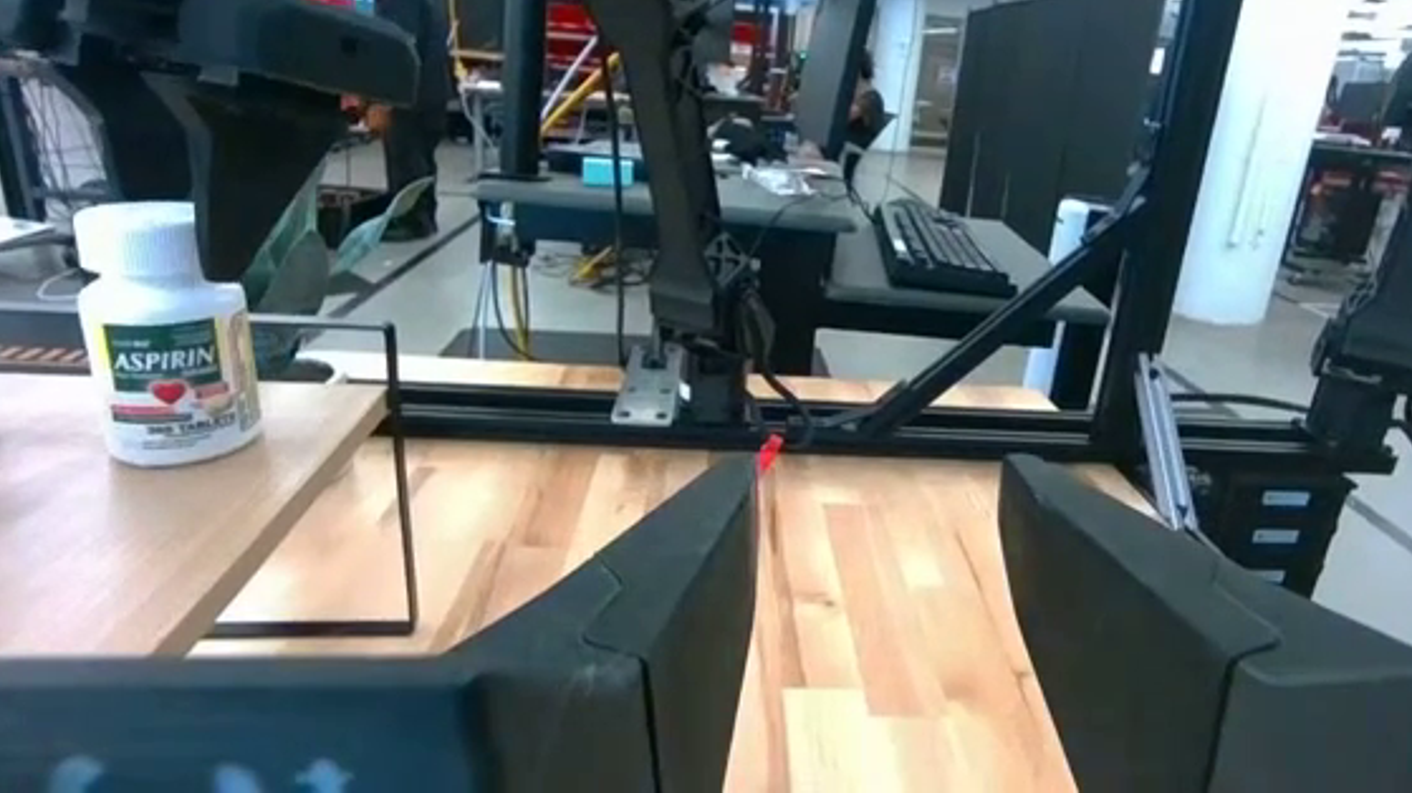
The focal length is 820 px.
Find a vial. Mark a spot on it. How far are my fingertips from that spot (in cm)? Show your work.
Where the fingertips would meet: at (883, 489), depth ≈ 11.0 cm
Vial: at (162, 316), depth ≈ 29.1 cm
Forward = object depth - fingertip depth = 29.1 - 11.0 = 18.1 cm
Right of the fingertips ≈ -24.2 cm
Down from the fingertips ≈ -3.0 cm
Straight-line distance = √(forward² + right² + down²) = √(18.1² + (-24.2)² + (-3.0)²) = 30.4 cm
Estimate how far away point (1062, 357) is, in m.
1.043
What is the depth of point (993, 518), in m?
0.623
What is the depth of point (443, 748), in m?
0.036
